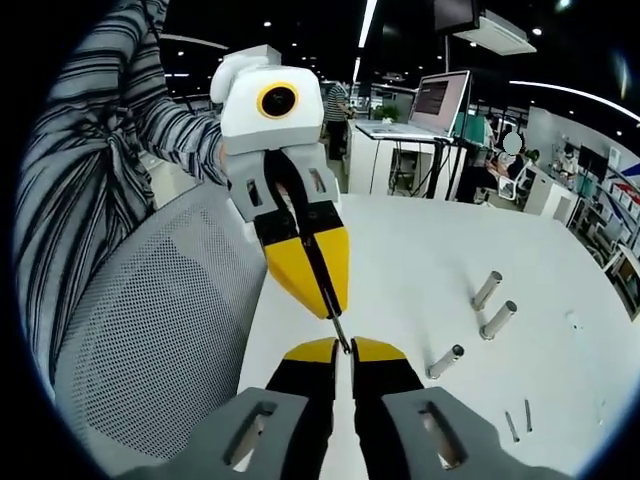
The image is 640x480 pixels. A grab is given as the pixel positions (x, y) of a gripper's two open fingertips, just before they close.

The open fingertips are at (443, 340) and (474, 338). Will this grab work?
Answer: No

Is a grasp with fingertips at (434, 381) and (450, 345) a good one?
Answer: Yes

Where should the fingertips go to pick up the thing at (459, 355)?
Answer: [[426, 363], [462, 361]]

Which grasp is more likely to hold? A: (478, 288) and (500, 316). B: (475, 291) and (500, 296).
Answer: B

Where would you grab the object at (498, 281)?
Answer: [[477, 282], [497, 298]]

